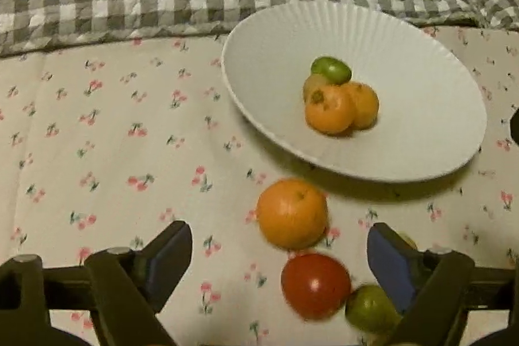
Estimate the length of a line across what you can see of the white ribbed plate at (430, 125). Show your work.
True size ≈ 21.1 cm
Edges: (224, 47), (483, 134)
Apparent size = √((483 − 224)² + (134 − 47)²) = 273 px
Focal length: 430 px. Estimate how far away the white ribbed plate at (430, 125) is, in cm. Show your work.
Depth = focal length × true size / apparent size = 430 × 21.1 / 273 = 33.2 cm
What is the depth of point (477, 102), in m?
0.33
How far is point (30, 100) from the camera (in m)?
0.31
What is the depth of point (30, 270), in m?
0.08
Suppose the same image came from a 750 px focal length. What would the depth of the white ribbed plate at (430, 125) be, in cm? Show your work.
Depth = focal length × true size / apparent size = 750 × 21.1 / 273 = 58.0 cm
